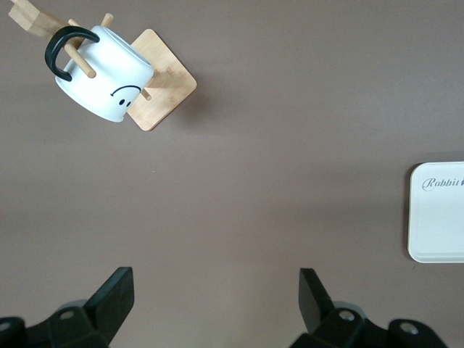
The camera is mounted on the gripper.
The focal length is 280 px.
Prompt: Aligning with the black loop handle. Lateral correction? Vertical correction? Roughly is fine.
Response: Left by 0.17 metres and up by 0.21 metres

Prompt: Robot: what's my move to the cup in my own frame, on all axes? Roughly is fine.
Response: Left by 0.15 metres, up by 0.15 metres and forward by 0.20 metres

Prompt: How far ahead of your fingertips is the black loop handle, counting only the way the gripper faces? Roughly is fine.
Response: Approx. 0.16 metres

